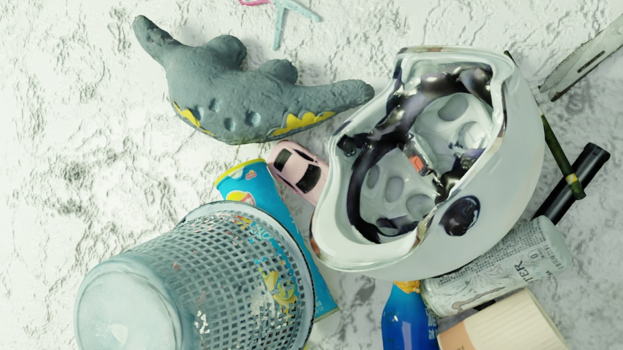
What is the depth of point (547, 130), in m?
0.645
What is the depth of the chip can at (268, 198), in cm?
75.9
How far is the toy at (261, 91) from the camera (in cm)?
78.4
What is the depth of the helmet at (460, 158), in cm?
63.4
